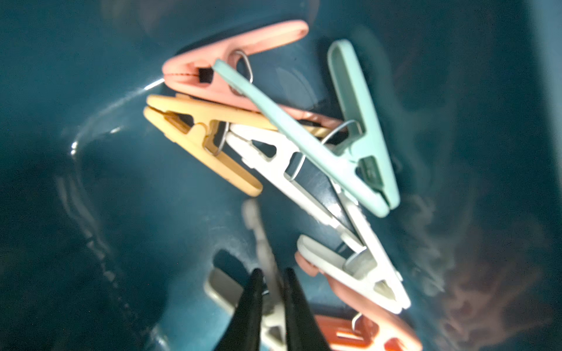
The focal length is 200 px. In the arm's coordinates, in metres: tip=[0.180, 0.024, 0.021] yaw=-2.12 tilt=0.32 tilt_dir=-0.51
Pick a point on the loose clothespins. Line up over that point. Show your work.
Loose clothespins: pixel (285, 163)
Going straight down, the gripper lands at: (275, 282)
Error right in the image ≈ 0.004 m
Error up in the image ≈ 0.054 m
Image right, in the arm's axes = (cos(yaw), sin(yaw)) = (cos(-2.12), sin(-2.12)) = (-0.522, -0.853)
Image up, in the arm's axes = (-sin(yaw), cos(yaw)) = (0.853, -0.522)
Move = error right × image right + error up × image up = 0.004 × (-0.522, -0.853) + 0.054 × (0.853, -0.522) = (0.044, -0.032) m
Goal = tip + move = (0.180, 0.024) + (0.044, -0.032) = (0.224, -0.008) m
Distance to move = √(0.044² + (-0.032)²) = 0.054 m
Already lined up (within 0.02 m)? 0.054 ≥ 0.02, so no
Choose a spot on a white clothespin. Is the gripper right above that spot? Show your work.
White clothespin: pixel (259, 230)
Going straight down, the gripper lands at: (275, 282)
Error right in the image ≈ -0.008 m
Error up in the image ≈ 0.021 m
Image right, in the arm's axes = (cos(yaw), sin(yaw)) = (cos(-2.12), sin(-2.12)) = (-0.522, -0.853)
Image up, in the arm's axes = (-sin(yaw), cos(yaw)) = (0.853, -0.522)
Move = error right × image right + error up × image up = -0.008 × (-0.522, -0.853) + 0.021 × (0.853, -0.522) = (0.022, -0.004) m
Goal = tip + move = (0.180, 0.024) + (0.022, -0.004) = (0.202, 0.020) m
Distance to move = √(0.022² + (-0.004)²) = 0.022 m
Lined up (within 0.02 m)? 0.022 ≥ 0.02, so no
